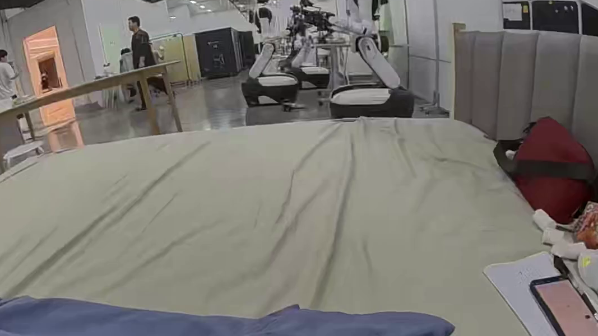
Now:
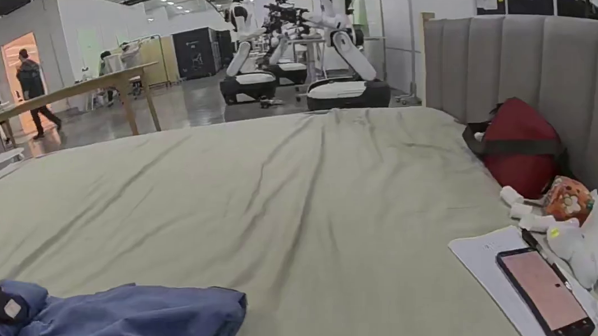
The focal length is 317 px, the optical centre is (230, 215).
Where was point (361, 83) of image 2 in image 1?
[386, 91]
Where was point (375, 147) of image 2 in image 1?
[406, 160]
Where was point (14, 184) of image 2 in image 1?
[30, 181]
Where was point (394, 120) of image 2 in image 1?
[423, 132]
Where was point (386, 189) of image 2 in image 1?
[419, 206]
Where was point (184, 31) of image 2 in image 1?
[206, 31]
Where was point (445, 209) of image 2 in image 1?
[479, 231]
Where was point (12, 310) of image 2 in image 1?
moved
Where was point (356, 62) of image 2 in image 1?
[381, 68]
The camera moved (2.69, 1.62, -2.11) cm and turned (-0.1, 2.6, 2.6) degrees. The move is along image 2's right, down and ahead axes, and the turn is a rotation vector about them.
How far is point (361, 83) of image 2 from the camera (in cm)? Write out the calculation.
In image 1: (386, 91)
Lens distortion: too large to triangulate
Estimated depth ≈ 230.2 cm
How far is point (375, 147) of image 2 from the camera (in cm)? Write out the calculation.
In image 1: (406, 160)
Lens distortion: too large to triangulate
Estimated depth ≈ 73.4 cm
